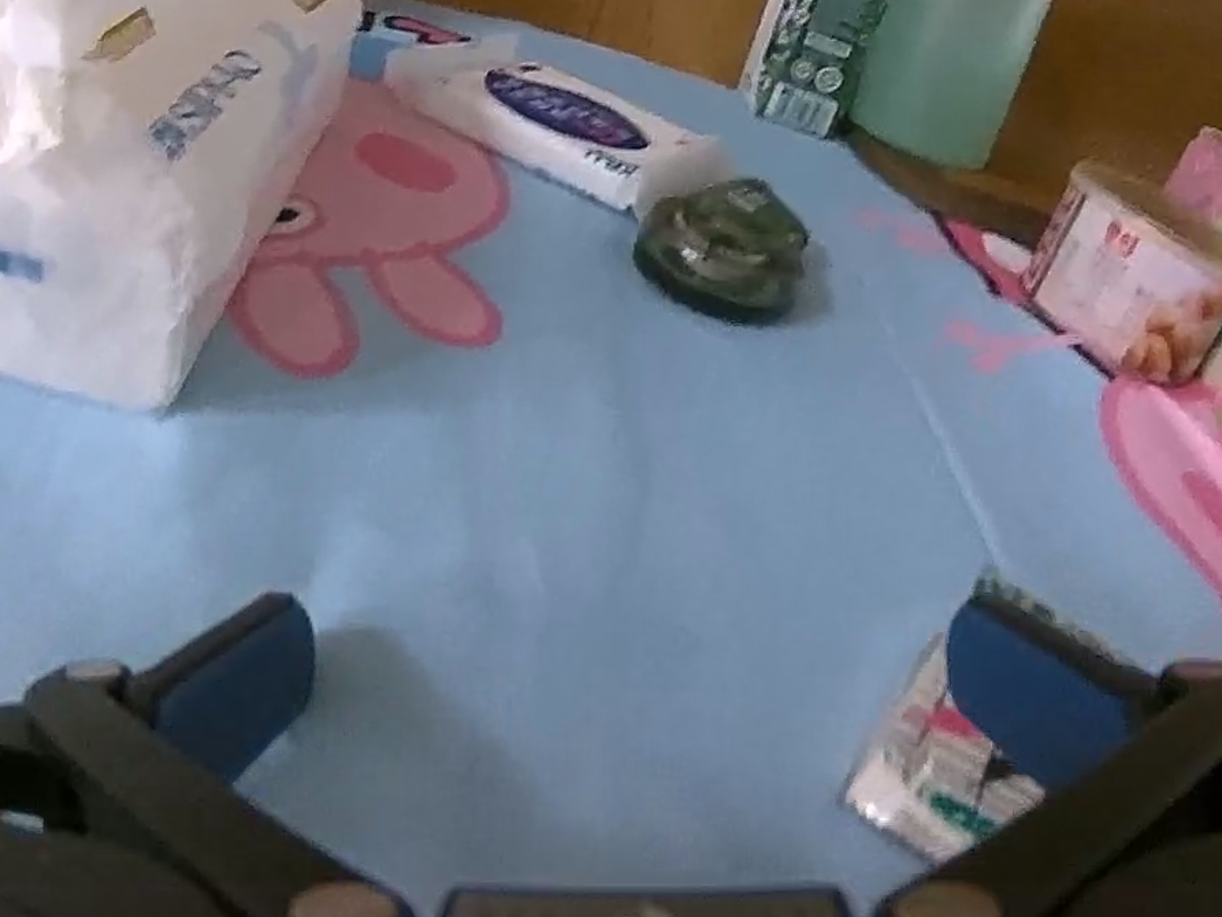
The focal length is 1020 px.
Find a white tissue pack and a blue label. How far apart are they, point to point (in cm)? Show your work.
White tissue pack: pixel (52, 153), depth ~ 14.2 cm
Blue label: pixel (561, 110), depth ~ 32.3 cm
Offset in the image plane ~ 8.4 cm
Depth offset = 32.3 - 14.2 = 18.1 cm
Total distance = sqrt(offset in the image plane**2 + depth offset**2) = sqrt(8.4**2 + 18.1**2) = 20.0 cm
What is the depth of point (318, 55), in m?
0.226
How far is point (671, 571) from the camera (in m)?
0.188
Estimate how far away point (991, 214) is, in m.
0.428
